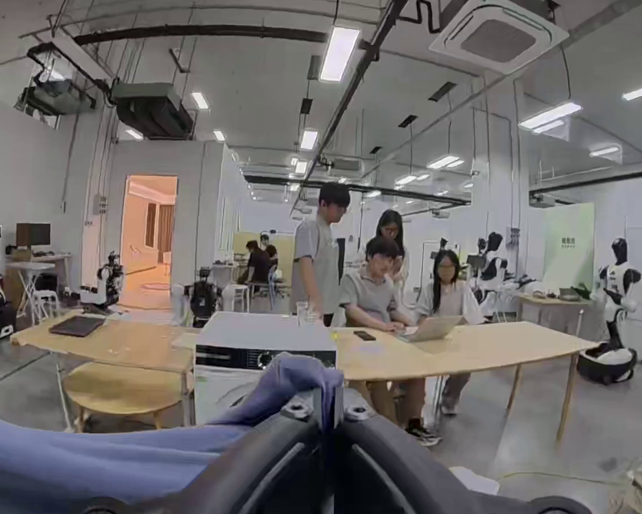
Which of these two is further from the camera: the spot at pixel (x=272, y=89), the spot at pixel (x=319, y=283)? Reply in plain English.
The spot at pixel (x=272, y=89) is deeper.
Which of these two is further from the camera: the spot at pixel (x=136, y=184), the spot at pixel (x=185, y=406)? Reply in plain English.
The spot at pixel (x=136, y=184) is deeper.
Which of these two is further from the camera: the spot at pixel (x=143, y=408), the spot at pixel (x=589, y=388)? Reply in plain English.
The spot at pixel (x=589, y=388) is deeper.
What depth does the camera see the spot at pixel (x=355, y=370) at? Reply in plain English.
1.32 m.
I'm wondering how far the spot at pixel (x=272, y=89) is from the spot at pixel (x=355, y=370). Reply in plain English.
I'd say 7.80 m.
